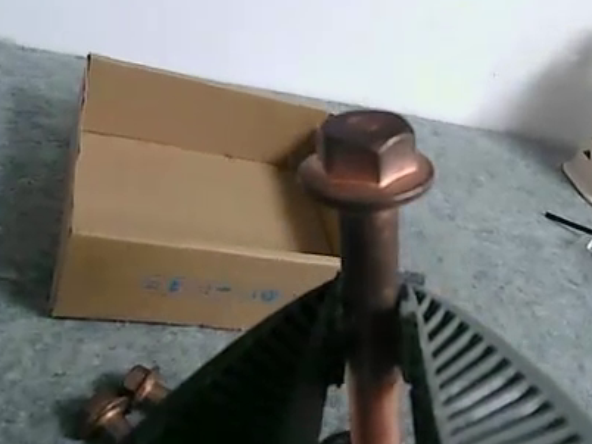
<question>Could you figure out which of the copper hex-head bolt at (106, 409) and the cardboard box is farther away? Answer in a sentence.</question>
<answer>Between the copper hex-head bolt at (106, 409) and the cardboard box, the object deeper in the scene is the cardboard box.</answer>
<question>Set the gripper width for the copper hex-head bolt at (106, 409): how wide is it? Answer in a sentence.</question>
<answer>The real width of the copper hex-head bolt at (106, 409) is roughly 0.6 inches.</answer>
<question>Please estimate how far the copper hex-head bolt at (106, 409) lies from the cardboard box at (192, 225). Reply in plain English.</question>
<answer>Straight-line distance, the copper hex-head bolt at (106, 409) to the cardboard box at (192, 225): 5.2 inches.</answer>
